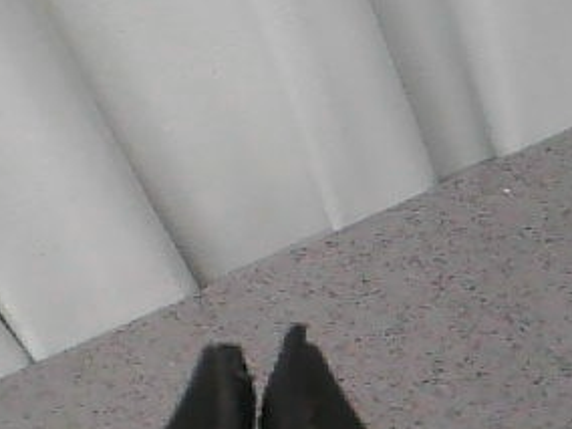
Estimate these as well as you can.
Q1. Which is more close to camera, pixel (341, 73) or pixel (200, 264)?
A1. Pixel (341, 73).

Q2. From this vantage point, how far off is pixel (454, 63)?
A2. 56.9 cm.

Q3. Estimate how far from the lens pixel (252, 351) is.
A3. 54.1 cm.

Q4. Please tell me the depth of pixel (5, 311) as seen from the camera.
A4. 56.3 cm.

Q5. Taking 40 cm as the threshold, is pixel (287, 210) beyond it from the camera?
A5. Yep.

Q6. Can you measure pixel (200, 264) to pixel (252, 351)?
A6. 9.0 cm.

